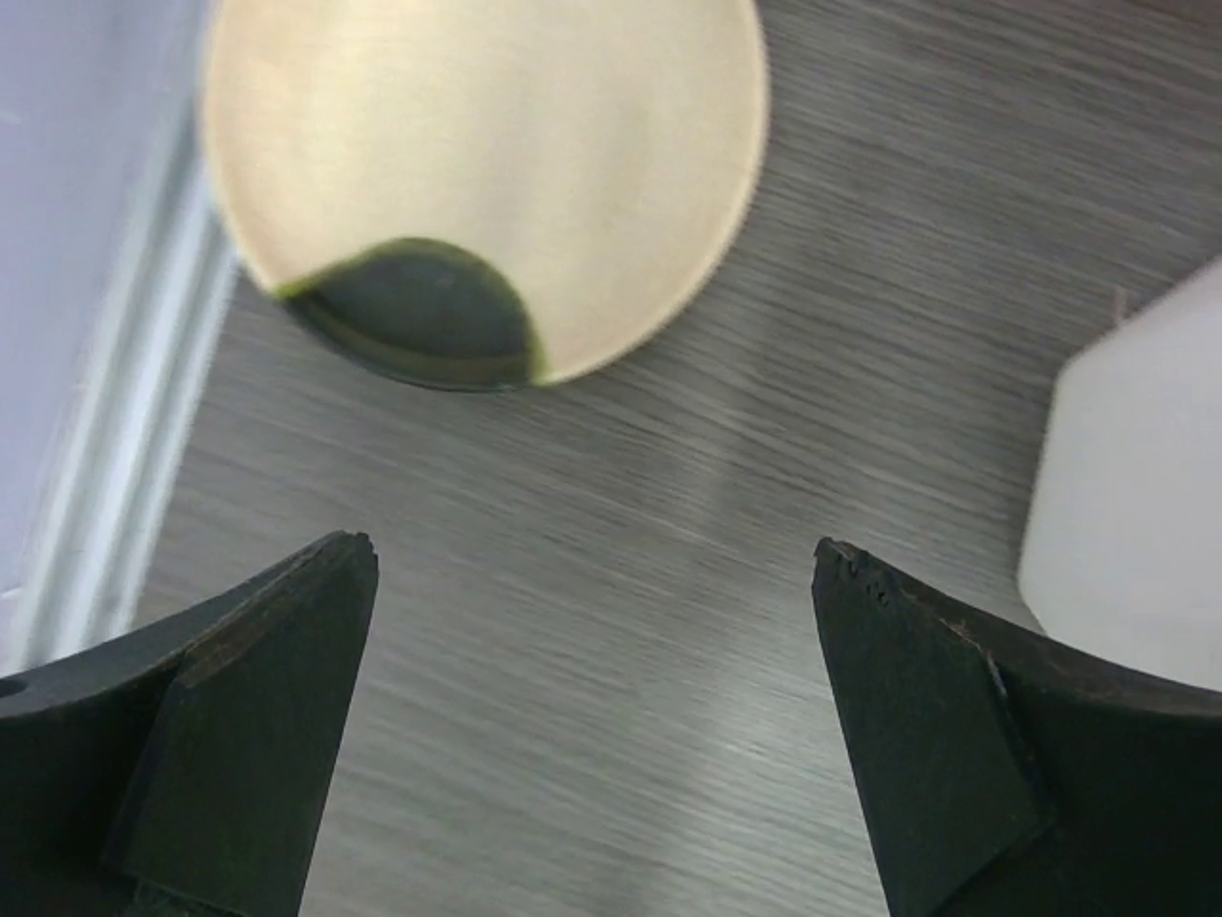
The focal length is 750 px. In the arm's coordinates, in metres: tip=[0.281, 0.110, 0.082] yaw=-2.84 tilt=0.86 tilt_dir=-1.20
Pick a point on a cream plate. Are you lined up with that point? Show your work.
Cream plate: pixel (485, 191)
Spot straight below the gripper: (617, 520)
Error right in the picture ≈ -0.036 m
Error up in the picture ≈ 0.093 m
Picture right, in the arm's axes = (cos(yaw), sin(yaw)) = (cos(-2.84), sin(-2.84)) = (-0.955, -0.297)
Picture up, in the arm's axes = (-sin(yaw), cos(yaw)) = (0.297, -0.955)
Move = error right × picture right + error up × picture up = -0.036 × (-0.955, -0.297) + 0.093 × (0.297, -0.955) = (0.062, -0.078) m
New position = tip + move = (0.281, 0.110) + (0.062, -0.078) = (0.343, 0.032) m
Length of the move = √(0.062² + (-0.078)²) = 0.100 m
Lined up (within 0.02 m)? 0.100 ≥ 0.02, so no
